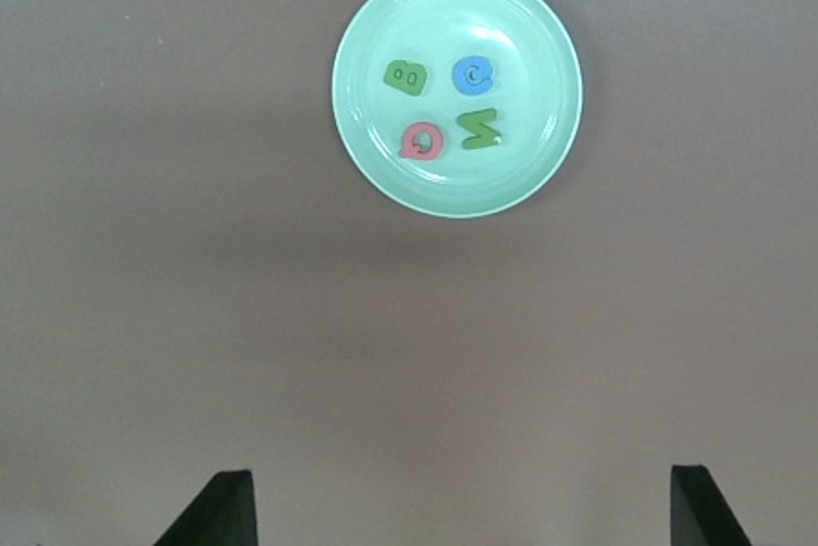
depth of the green plate at 458,75
=> 572 mm
wrist view, how much up or down to line the jaws with the green plate at 458,75?
=> up: 131 mm
Determine if the green plate at 458,75 is positioned left of the end effector. (yes/no)
=> yes
